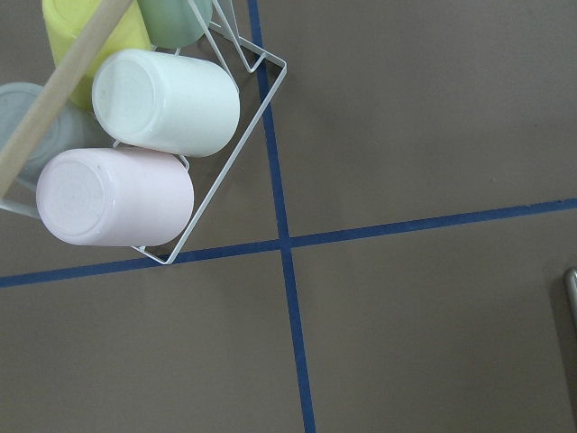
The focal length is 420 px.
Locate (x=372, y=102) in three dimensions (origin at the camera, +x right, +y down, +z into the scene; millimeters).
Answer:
(83, -115, 413)

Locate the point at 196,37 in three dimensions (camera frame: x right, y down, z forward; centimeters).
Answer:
(-7.4, -14.5, 33.4)

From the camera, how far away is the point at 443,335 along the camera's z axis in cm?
38.3

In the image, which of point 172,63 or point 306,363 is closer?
point 172,63

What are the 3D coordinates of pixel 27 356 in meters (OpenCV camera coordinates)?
(-0.243, 0.128, 0.387)

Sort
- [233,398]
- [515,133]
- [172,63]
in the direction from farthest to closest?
[515,133], [233,398], [172,63]

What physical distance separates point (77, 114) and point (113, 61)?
4.6 centimetres

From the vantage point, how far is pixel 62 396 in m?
0.382

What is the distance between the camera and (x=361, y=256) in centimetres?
39.4

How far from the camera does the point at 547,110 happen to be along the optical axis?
40.9cm

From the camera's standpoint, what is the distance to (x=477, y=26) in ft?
1.383

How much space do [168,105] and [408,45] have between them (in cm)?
27.6

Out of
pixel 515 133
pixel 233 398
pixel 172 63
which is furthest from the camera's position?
pixel 515 133

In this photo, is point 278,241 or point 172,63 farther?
point 278,241

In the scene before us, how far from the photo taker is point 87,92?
282 mm

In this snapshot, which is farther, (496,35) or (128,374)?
(496,35)

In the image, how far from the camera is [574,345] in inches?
14.94

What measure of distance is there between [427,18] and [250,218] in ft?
0.887

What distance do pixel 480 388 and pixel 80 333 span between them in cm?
36.9

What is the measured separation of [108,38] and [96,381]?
0.969 feet

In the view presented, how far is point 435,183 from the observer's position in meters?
0.402

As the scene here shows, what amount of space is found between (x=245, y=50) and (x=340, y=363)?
31.7 cm

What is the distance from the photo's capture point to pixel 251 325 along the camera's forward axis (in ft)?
1.271
